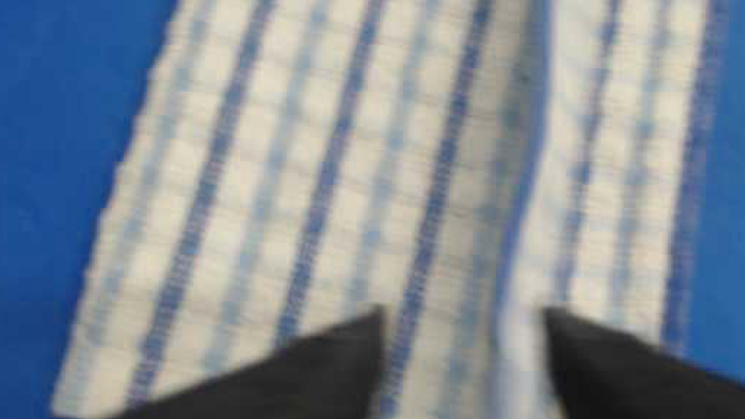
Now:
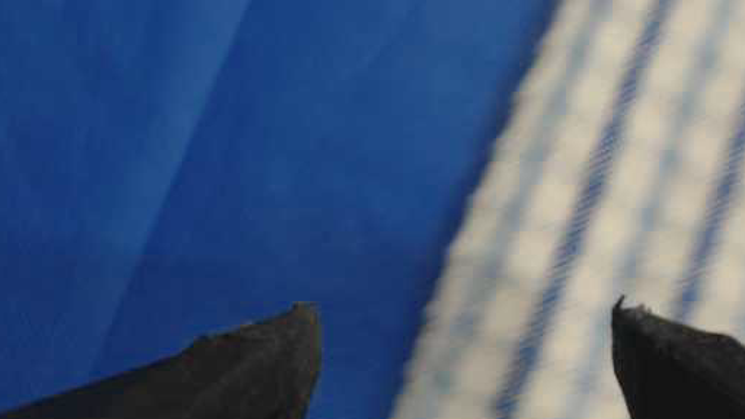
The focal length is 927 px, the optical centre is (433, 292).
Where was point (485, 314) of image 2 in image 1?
[131, 267]
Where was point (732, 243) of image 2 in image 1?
[348, 175]
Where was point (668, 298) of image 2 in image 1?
[294, 229]
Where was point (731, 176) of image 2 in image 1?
[342, 118]
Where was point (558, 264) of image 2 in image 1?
[193, 214]
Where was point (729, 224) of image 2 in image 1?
[344, 159]
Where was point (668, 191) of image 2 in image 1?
[288, 138]
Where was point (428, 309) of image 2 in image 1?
[84, 271]
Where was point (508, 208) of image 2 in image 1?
[147, 173]
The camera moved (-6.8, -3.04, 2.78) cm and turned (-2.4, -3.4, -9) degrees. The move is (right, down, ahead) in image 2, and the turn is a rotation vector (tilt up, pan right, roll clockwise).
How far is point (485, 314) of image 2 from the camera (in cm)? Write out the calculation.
Same point in image 1: (131, 267)
Lens distortion: small
Without the rotation = (131, 267) rotated by (2.4, 3.4, 9) degrees = (200, 187)
Shift in x = 200 - 485 = -285 px
Pixels from centre = 200 - 433 = -233 px
Depth = (focal length * move right - pixels from centre * move ahead) / shift = (927 * (-6.8) - (-233) * 2.78) / (-285) = (-6303.6 - (-647.74)) / (-285) = -5655.86 / (-285) = 19.8 cm
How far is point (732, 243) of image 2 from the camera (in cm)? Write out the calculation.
Same point in image 1: (348, 175)
Lens distortion: small
Without the rotation = (348, 175) rotated by (2.4, 3.4, 9) degrees = (425, 128)
Shift in x = 425 - 732 = -307 px
Pixels from centre = 425 - 433 = -8 px
Depth = (focal length * move right - pixels from centre * move ahead) / shift = (927 * (-6.8) - (-8) * 2.78) / (-307) = (-6303.6 - (-22.24)) / (-307) = -6281.36 / (-307) = 20.5 cm
